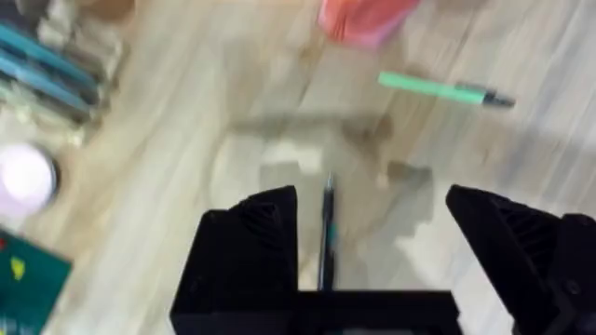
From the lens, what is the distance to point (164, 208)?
0.39m

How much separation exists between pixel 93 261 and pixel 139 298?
69mm

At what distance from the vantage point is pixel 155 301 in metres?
0.39

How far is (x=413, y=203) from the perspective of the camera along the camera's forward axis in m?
0.37

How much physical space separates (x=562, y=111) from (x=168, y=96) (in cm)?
43.6

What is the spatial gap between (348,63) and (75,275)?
1.311 ft

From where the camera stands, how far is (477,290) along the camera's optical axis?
0.37m

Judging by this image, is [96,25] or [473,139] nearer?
[473,139]

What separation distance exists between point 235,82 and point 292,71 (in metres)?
0.07

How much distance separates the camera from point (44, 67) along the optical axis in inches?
11.97

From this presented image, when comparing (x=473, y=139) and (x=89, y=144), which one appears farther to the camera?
(x=89, y=144)

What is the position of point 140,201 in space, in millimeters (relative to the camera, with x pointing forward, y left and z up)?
(392, 179, -35)

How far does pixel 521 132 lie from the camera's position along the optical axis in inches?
14.51

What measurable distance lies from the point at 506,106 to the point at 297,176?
0.24m

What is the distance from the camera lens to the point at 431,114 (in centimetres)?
37.4

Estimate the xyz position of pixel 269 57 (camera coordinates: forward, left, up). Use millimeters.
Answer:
(385, 29, 129)

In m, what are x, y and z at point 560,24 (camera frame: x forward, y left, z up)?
(0.369, -0.288, 0.159)

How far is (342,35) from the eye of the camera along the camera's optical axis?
35.3cm

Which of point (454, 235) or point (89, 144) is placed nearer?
point (454, 235)

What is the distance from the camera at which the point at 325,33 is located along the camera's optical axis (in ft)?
1.25

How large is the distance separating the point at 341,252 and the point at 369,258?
31 millimetres
